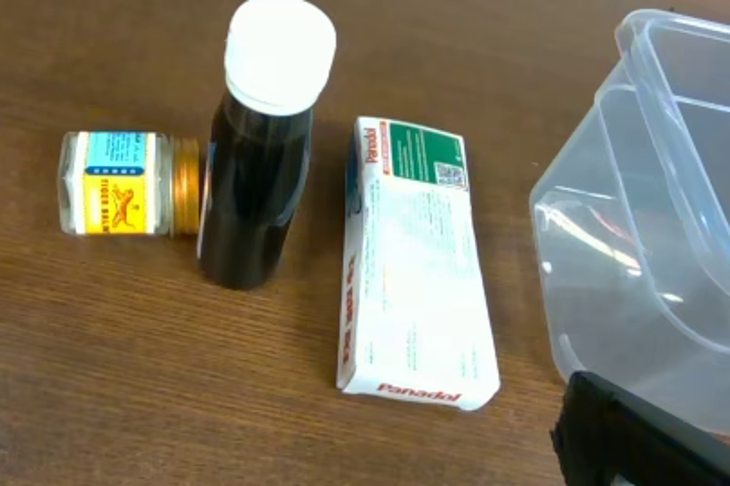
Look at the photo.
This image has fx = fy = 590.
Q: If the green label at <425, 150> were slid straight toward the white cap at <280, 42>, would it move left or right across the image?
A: left
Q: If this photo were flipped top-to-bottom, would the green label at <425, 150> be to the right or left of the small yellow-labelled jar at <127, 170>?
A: right
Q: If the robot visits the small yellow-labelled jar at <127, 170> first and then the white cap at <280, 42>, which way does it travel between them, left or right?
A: right
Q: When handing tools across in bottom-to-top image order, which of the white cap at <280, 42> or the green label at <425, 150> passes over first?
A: the green label
